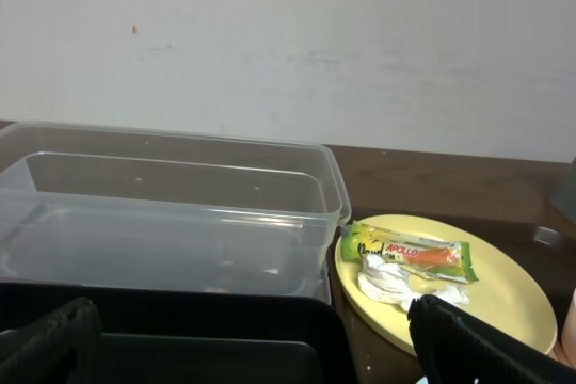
[request] To point the jaws dead-on at the black tray seen at (182, 337), how much should they move horizontally and vertically in the gripper's own frame? Reply in plain English.
[reply] For the TCP to aim directly at the black tray seen at (182, 337), the required in-plane correction is 5.4 cm to the left and 14.6 cm down.
[request] If the gripper moves 30 cm in the direction it points, is it still short of the black tray seen at (182, 337), or not?
[reply] no
[request] To grab the yellow plate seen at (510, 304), do I steer left or right? Reply in plain English.
[reply] In the photo, the yellow plate is found to the right of the gripper.
[request] i need the depth for the snack wrapper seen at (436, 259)
Reply in plain English.
[reply] The snack wrapper has a depth from the camera of 34.6 cm.
